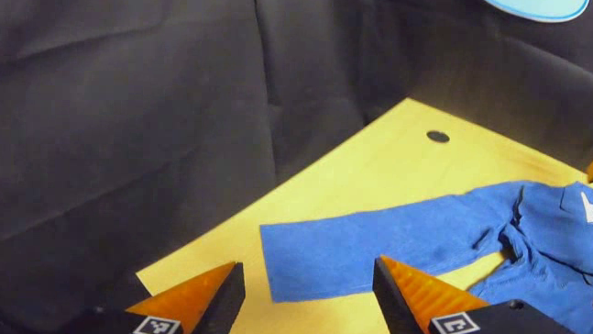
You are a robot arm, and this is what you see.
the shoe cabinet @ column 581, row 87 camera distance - No shoe cabinet in this image.
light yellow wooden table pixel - column 378, row 173
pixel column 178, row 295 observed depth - 4.2 inches.
